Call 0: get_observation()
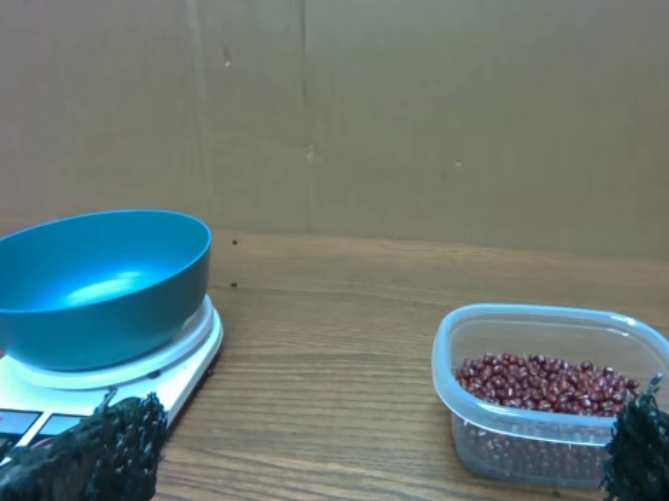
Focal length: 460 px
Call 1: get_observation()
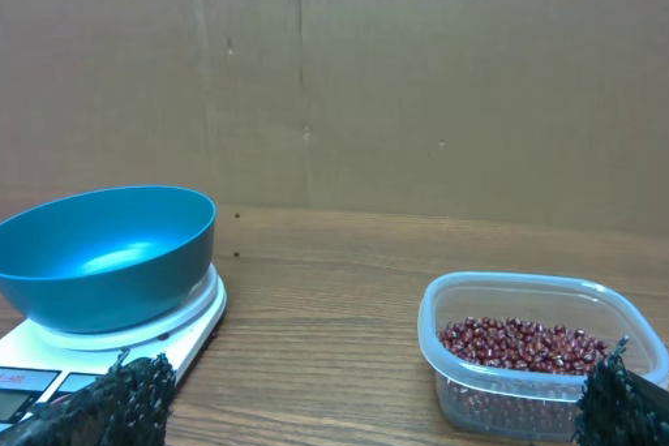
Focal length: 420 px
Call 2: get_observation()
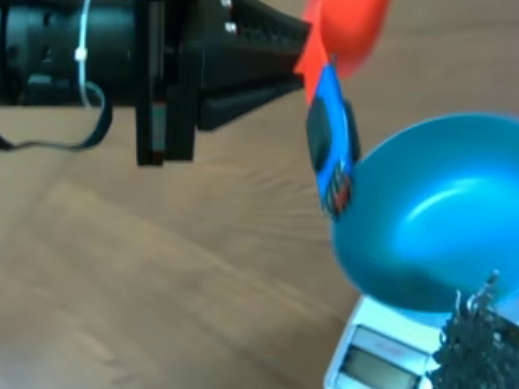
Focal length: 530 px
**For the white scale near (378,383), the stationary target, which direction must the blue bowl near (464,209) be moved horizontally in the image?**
left

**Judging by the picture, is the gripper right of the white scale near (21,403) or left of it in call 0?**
right

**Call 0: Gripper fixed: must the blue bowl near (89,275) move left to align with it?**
no

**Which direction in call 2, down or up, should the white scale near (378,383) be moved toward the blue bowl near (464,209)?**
up

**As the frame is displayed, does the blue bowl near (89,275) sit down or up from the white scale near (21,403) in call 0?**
up

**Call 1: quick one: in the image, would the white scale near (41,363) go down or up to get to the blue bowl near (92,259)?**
up

